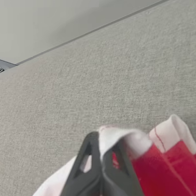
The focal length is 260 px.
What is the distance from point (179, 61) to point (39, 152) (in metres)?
0.17

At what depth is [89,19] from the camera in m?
0.59

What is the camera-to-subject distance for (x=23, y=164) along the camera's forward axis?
285 millimetres

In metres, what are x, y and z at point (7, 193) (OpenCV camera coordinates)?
(-0.103, 0.107, 0.289)

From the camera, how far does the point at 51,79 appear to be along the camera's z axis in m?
0.31

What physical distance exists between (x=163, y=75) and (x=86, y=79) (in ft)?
0.30

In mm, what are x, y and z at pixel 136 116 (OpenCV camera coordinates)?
(30, 15, 200)

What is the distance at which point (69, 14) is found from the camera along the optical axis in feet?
1.90

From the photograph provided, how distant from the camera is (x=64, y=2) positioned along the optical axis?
543 millimetres

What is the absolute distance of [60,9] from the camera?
1.846ft

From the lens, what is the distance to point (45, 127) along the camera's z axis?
0.28 m

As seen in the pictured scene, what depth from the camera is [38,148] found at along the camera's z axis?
0.28 meters

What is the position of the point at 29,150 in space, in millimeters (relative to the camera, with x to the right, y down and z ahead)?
(-76, 58, 286)

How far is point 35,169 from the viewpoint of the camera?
0.27 m
